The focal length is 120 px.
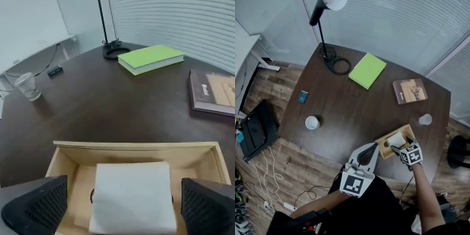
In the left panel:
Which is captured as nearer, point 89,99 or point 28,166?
point 28,166

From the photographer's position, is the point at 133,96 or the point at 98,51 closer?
the point at 133,96

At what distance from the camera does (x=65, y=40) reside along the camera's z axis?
143.9 centimetres

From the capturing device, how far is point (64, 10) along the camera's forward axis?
1146 millimetres

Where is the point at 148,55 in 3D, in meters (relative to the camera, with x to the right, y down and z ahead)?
(0.122, -0.245, 0.445)

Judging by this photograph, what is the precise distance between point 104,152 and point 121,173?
3.8 cm

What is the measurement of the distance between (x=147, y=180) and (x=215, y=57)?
603 millimetres

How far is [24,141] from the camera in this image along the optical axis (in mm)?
295

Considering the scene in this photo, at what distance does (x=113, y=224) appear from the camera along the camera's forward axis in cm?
10.8

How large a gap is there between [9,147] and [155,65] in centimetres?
54.8

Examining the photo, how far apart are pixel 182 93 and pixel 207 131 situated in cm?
13.1

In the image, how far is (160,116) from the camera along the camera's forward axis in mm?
272

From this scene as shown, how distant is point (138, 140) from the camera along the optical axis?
0.789 feet

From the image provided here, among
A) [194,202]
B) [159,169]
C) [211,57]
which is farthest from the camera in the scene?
[211,57]

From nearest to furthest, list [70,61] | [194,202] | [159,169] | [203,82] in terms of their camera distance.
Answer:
[194,202] → [159,169] → [203,82] → [70,61]

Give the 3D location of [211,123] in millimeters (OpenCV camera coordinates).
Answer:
(207, 13, 230)

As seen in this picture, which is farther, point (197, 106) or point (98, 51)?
point (98, 51)

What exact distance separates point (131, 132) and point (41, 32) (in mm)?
1861

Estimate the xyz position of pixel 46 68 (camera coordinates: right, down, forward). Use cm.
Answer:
(-97.9, -67.6, 150.0)

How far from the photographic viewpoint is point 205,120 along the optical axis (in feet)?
0.787

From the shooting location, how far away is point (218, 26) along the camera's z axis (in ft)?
1.106

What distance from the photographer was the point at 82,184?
0.645ft

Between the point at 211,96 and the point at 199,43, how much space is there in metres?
0.385
